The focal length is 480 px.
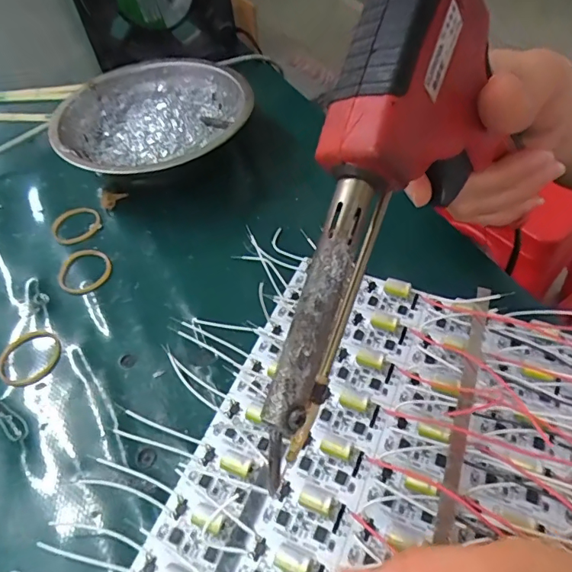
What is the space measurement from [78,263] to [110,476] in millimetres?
133

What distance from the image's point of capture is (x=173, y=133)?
322mm

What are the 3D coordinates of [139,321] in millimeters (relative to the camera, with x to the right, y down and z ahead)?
(-78, 19, 252)

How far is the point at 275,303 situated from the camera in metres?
0.245

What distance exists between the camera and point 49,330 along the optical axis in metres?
0.253

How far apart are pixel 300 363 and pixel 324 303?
0.067 ft

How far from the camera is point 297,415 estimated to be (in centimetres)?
14.8

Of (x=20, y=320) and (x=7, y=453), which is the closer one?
(x=7, y=453)

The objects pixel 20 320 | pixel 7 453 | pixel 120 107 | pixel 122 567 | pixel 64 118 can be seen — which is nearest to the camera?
pixel 122 567

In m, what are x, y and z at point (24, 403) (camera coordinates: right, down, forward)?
(-0.125, 0.056, 0.228)

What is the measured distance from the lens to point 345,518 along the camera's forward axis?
0.606ft

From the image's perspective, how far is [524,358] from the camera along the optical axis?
0.717ft

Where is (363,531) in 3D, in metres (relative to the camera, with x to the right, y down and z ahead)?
(0.029, 0.093, 0.181)

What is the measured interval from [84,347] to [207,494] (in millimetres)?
103

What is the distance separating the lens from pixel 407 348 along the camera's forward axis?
0.229 meters

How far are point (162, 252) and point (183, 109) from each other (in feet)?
0.377

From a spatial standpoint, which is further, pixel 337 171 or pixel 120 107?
pixel 120 107

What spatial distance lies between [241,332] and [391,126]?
129 mm

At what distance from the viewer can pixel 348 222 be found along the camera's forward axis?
156mm

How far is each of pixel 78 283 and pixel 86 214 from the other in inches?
2.23

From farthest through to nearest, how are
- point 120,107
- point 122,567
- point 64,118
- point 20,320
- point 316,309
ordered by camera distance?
point 120,107 → point 64,118 → point 20,320 → point 122,567 → point 316,309

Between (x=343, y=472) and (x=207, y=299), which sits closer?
(x=343, y=472)

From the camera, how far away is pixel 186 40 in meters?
0.435
